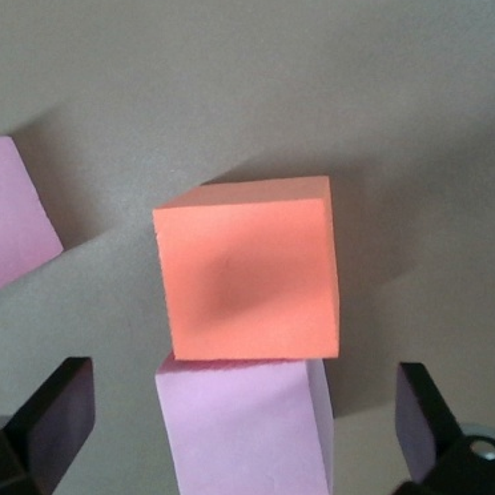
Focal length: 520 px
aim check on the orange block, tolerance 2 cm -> No.
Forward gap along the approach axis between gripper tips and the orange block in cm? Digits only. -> 2.6
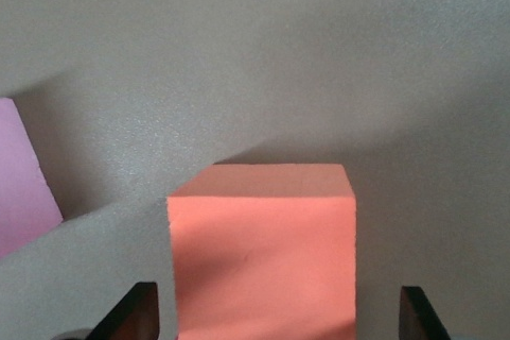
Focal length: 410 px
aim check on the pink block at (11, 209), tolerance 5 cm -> No.
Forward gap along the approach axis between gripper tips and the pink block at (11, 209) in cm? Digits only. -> 0.9
